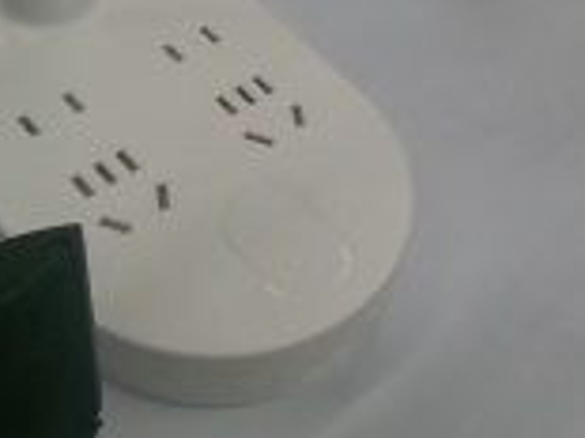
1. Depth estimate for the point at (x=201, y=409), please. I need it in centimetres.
21.5
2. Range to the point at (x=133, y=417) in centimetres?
21.3
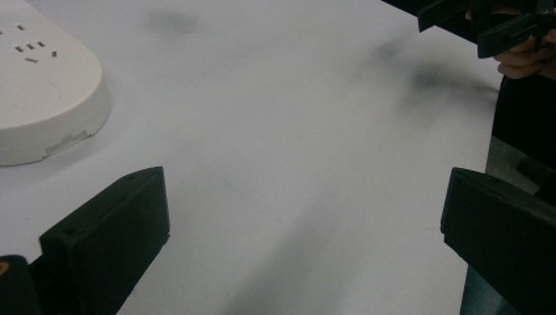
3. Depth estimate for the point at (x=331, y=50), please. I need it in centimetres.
35.6
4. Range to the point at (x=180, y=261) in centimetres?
15.8
